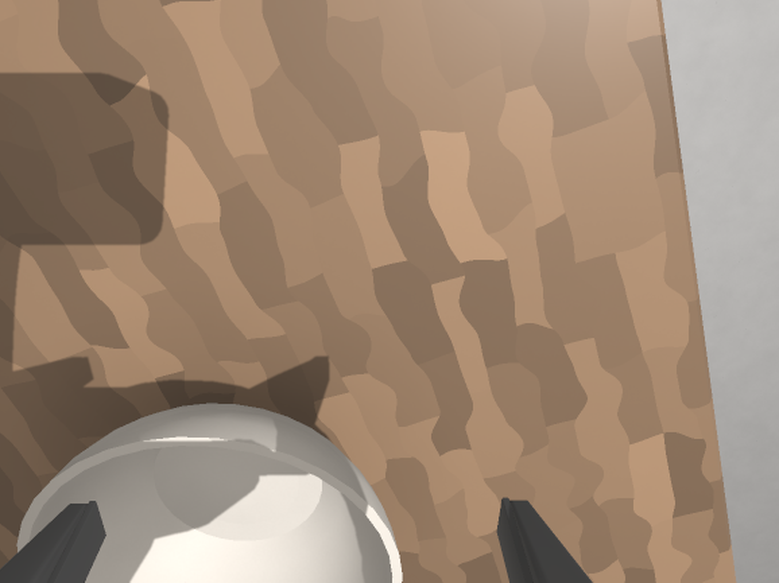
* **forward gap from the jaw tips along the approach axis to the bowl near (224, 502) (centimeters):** 8
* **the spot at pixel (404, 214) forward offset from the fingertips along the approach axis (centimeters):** 9
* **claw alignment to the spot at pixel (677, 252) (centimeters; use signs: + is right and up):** [11, 1]
